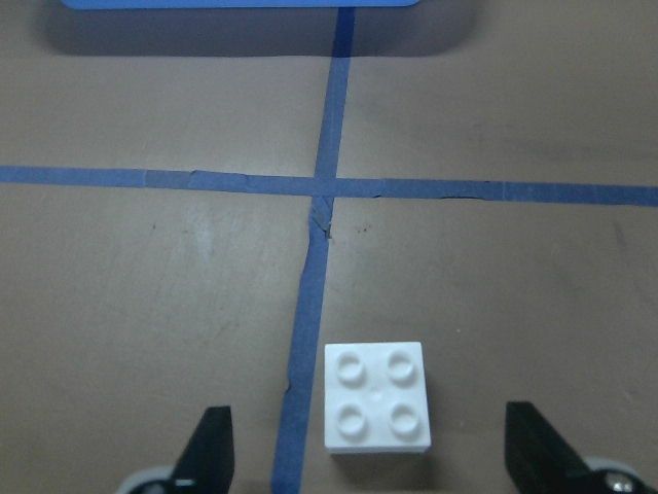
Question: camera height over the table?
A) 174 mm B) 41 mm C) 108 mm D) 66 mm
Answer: A

